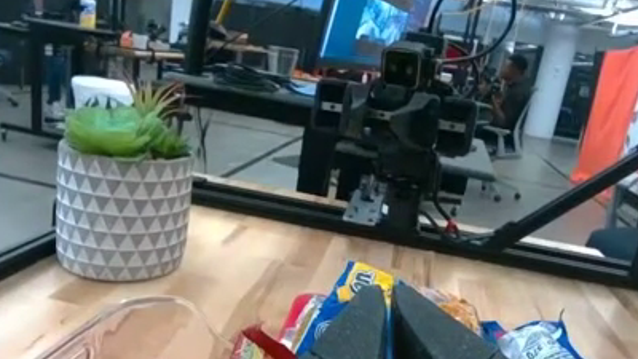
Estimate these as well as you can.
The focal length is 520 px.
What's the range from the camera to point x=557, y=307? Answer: Approximately 61.5cm.
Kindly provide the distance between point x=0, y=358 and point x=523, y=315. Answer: Approximately 51.4cm.
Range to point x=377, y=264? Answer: Approximately 66.6cm.
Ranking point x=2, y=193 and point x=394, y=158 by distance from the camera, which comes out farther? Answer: Point x=2, y=193.
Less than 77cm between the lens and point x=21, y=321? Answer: Yes.
